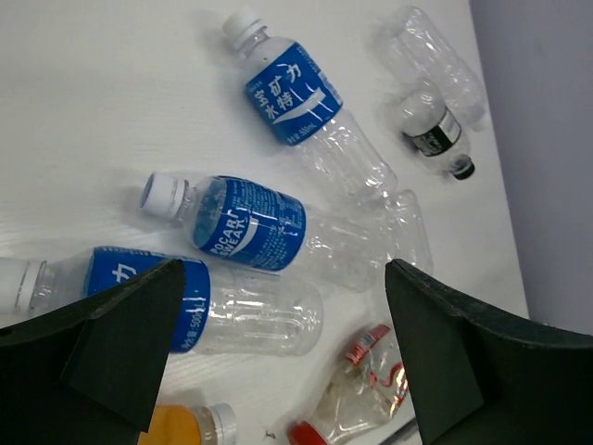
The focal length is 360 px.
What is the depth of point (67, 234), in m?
0.24
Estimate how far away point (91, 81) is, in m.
0.26
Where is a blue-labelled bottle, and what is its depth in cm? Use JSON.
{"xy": [237, 220], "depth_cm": 24.5}
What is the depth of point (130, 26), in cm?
27.7
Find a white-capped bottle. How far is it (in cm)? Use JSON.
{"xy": [289, 90], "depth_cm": 29.4}
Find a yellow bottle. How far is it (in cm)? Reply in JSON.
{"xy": [176, 425], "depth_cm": 21.7}
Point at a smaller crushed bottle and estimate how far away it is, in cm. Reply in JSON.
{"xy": [365, 393], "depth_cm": 33.3}
